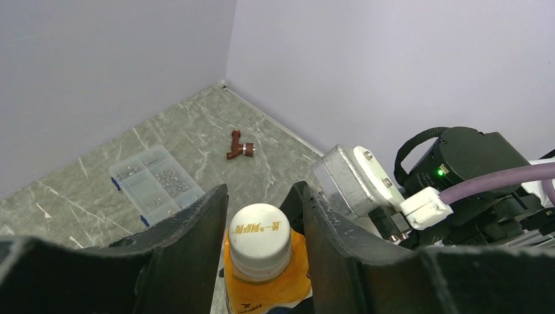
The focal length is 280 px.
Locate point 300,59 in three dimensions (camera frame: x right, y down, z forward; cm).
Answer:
(6.7, -28.4, 80.9)

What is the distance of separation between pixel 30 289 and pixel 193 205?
7.3 centimetres

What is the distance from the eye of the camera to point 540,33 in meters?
0.52

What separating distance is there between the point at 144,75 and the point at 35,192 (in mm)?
349

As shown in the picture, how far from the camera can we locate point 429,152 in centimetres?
20.6

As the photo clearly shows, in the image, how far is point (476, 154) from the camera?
19.5 centimetres

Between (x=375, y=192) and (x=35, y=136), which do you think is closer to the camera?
(x=375, y=192)

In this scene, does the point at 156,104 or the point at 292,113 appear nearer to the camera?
the point at 156,104

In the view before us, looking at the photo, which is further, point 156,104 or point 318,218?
point 156,104

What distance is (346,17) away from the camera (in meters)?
0.68

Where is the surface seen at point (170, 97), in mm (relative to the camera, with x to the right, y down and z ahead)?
(-310, -180, 822)

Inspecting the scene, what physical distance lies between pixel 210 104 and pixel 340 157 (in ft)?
2.64

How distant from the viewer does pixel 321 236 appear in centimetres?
9.3

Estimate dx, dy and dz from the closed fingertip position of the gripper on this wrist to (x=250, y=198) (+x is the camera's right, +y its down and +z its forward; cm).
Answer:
(-6.0, 8.5, 57.8)

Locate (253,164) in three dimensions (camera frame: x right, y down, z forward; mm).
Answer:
(-65, 16, 800)

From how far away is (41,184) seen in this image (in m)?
0.61

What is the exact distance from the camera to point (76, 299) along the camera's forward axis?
0.144 feet

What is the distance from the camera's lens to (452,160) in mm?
189

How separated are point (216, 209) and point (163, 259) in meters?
0.06

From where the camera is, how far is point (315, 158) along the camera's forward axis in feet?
2.89

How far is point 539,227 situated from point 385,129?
0.44 meters

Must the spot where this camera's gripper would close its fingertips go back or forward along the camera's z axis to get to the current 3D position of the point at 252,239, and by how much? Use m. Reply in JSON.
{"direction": "back", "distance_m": 0.023}

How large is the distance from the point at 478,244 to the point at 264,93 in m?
0.79

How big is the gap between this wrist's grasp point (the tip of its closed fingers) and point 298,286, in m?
0.06

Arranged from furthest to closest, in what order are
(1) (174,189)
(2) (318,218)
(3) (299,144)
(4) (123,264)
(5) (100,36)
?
1. (3) (299,144)
2. (1) (174,189)
3. (5) (100,36)
4. (2) (318,218)
5. (4) (123,264)

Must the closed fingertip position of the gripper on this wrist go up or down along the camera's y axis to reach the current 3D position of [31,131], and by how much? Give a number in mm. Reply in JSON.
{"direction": "up", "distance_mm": 70}

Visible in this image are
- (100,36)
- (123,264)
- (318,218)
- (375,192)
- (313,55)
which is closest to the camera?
(123,264)
